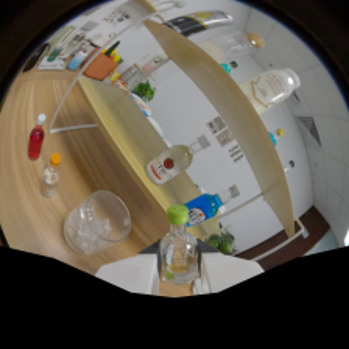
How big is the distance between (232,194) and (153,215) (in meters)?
0.287

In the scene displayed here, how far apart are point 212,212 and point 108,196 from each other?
0.147m

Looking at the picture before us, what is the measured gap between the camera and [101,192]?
5.47 inches

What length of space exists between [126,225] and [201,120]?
1.905 meters

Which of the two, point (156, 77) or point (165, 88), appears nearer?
point (156, 77)

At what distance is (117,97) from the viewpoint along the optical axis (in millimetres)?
251

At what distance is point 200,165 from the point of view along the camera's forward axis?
2.017 meters

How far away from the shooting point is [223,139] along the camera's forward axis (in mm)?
1825

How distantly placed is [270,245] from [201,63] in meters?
3.200

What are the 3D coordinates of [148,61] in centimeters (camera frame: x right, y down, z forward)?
(-27.2, -120.5, 102.8)

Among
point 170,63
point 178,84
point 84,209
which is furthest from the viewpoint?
point 178,84

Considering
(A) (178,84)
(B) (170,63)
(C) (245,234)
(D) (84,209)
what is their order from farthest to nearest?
(C) (245,234)
(A) (178,84)
(B) (170,63)
(D) (84,209)

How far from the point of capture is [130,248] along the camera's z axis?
0.270 m

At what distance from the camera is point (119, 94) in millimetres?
267

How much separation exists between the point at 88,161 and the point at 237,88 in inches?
13.66

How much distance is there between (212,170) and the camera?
200.1 centimetres

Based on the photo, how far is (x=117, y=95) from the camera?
254mm

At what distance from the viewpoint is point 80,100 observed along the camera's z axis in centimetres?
35.0

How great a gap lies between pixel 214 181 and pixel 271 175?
6.363ft

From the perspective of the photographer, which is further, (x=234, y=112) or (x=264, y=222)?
(x=264, y=222)

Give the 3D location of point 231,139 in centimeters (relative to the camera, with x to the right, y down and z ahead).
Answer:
(81.9, -52.1, 180.2)

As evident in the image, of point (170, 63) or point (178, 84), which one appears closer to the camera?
point (170, 63)

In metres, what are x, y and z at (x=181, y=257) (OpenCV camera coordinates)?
(0.005, 0.065, 0.093)
